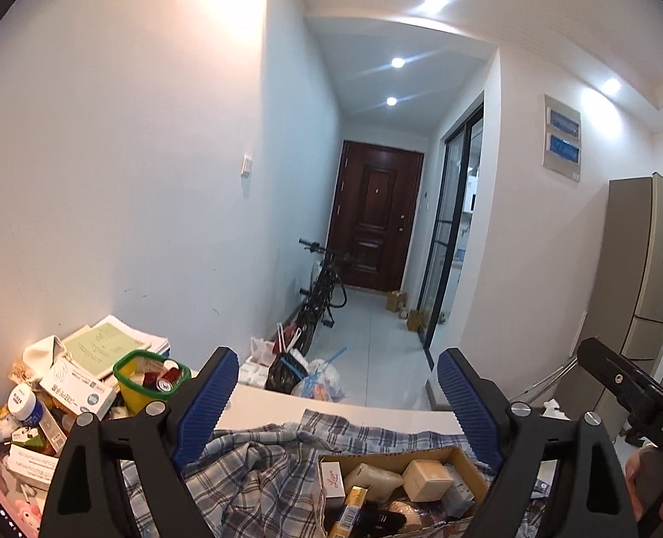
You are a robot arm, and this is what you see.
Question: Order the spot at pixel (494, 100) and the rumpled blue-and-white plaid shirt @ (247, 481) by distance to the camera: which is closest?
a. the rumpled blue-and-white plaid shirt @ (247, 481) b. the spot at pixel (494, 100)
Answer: a

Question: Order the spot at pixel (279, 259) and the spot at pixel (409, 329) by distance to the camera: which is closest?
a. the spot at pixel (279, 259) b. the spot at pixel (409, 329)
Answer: a

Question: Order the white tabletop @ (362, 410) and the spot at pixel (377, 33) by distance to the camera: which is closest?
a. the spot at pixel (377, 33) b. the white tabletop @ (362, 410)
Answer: b

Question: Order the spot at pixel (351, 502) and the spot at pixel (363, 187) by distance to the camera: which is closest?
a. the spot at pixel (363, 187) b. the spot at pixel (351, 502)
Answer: b

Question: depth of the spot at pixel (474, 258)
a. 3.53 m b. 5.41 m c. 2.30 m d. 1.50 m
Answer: d

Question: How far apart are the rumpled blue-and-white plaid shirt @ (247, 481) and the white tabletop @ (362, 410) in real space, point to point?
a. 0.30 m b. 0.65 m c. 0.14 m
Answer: a

